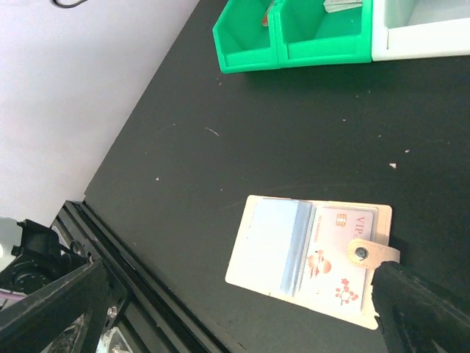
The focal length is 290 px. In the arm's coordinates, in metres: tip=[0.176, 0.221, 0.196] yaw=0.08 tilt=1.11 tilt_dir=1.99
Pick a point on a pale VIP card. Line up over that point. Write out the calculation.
Pale VIP card: pixel (333, 282)
Going straight down, the gripper lands at: (374, 321)
Offset right in the picture ~ -0.026 m
Offset up in the picture ~ 0.031 m
Picture right, in the arm's axes = (cos(yaw), sin(yaw)) = (cos(0.08), sin(0.08)) = (0.997, 0.080)
Picture up, in the arm's axes = (-sin(yaw), cos(yaw)) = (-0.080, 0.997)
Move = offset right * picture right + offset up * picture up = -0.026 * (0.997, 0.080) + 0.031 * (-0.080, 0.997) = (-0.028, 0.029) m
New position = tip + move = (0.176, 0.221) + (-0.028, 0.029) = (0.148, 0.250) m
Length of the move = sqrt((-0.028)**2 + 0.029**2) = 0.040 m
Lined up before the move (within 0.02 m)? 0.040 >= 0.02, so no
